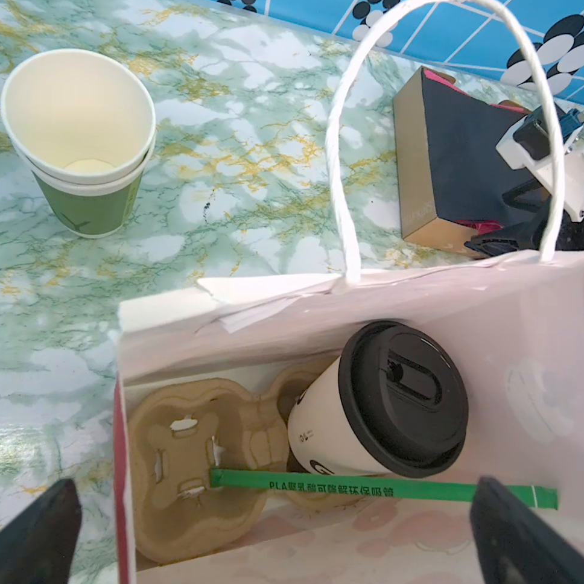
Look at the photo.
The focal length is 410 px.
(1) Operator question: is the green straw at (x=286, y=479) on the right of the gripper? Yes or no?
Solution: yes
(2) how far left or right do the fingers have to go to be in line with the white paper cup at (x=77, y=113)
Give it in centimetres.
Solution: left by 14 cm
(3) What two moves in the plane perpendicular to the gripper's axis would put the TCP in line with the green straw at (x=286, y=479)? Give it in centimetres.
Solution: right by 1 cm / down by 17 cm
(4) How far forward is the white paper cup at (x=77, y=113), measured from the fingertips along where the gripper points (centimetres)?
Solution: 25 cm
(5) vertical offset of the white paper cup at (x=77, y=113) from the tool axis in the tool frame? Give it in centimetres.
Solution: up by 5 cm
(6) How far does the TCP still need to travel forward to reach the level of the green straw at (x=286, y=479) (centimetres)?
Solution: 13 cm
